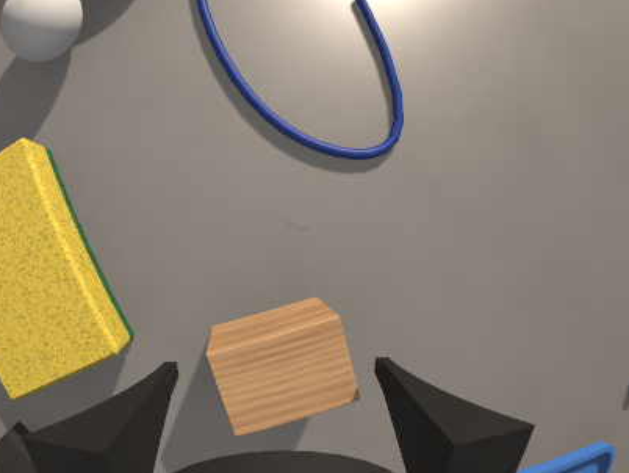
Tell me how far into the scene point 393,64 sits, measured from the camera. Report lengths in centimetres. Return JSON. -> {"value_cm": 18.8}
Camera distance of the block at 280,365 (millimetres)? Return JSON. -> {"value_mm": 138}
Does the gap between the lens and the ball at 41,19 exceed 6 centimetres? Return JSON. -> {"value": true}
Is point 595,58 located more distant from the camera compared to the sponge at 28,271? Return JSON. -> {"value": true}
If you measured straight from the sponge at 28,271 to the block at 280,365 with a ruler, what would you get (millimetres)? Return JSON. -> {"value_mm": 113}
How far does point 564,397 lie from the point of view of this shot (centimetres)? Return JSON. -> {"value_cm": 22.3}
